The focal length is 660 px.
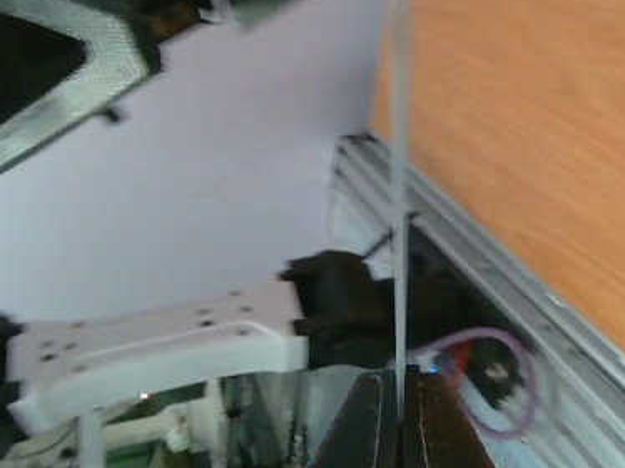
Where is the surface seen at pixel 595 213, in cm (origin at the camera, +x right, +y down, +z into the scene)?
(18.3, -1.3, 40.7)

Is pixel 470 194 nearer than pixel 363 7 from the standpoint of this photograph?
Yes

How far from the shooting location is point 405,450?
74 millimetres

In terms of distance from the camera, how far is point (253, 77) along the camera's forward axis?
29.79 inches

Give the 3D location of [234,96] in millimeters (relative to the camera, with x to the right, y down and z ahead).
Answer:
(-88, -159, 761)

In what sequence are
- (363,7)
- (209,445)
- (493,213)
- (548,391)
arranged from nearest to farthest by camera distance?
(548,391), (493,213), (363,7), (209,445)

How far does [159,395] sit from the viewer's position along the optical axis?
1510 millimetres

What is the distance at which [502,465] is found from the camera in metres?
0.526

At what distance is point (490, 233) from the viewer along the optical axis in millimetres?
526

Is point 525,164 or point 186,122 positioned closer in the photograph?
point 525,164

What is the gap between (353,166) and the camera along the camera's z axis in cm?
79.1

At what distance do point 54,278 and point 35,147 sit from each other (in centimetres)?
66.9

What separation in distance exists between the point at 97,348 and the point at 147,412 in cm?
105.2

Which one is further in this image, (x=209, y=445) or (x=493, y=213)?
(x=209, y=445)

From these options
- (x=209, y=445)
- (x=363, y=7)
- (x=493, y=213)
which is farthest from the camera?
(x=209, y=445)

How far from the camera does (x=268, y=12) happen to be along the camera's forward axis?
0.719ft

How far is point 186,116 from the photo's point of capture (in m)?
0.757

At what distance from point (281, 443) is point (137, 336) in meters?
0.729

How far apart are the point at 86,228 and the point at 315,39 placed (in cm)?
33.9

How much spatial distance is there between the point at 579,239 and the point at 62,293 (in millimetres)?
615

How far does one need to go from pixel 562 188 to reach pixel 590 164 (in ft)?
0.106

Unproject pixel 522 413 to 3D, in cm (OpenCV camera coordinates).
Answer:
(15.6, 13.3, 48.7)

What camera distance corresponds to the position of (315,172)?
33.18 inches
